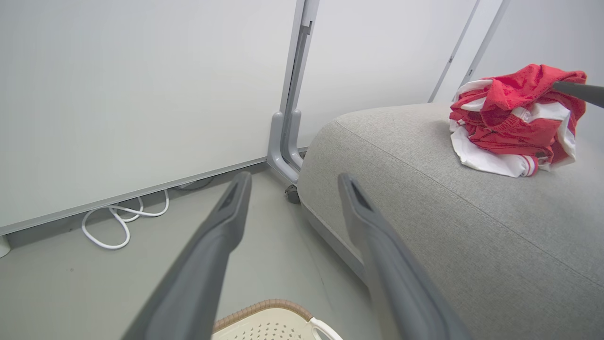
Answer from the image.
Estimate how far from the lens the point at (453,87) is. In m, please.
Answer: I'd say 1.331 meters.
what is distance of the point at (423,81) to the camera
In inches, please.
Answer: Maybe 49.6 inches.
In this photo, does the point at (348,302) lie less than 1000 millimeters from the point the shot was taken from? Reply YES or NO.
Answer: YES.
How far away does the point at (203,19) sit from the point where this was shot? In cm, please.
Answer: Depth: 46.2 centimeters.
